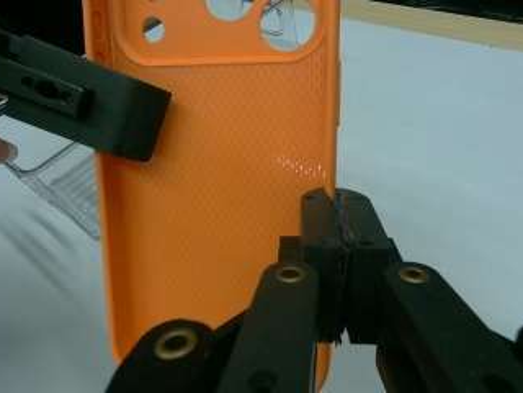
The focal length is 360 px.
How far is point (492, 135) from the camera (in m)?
0.27
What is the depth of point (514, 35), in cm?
39.4
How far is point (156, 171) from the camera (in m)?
0.10
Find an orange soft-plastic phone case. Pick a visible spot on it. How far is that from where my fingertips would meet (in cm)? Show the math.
Where the fingertips would meet: at (329, 216), depth ≈ 11.2 cm
Orange soft-plastic phone case: at (200, 207), depth ≈ 10.4 cm
Forward = object depth - fingertip depth = 10.4 - 11.2 = -0.8 cm
Right of the fingertips ≈ -3.8 cm
Down from the fingertips ≈ -0.3 cm
Total distance = √(forward² + right² + down²) = √((-0.8)² + (-3.8)² + (-0.3)²) = 3.9 cm
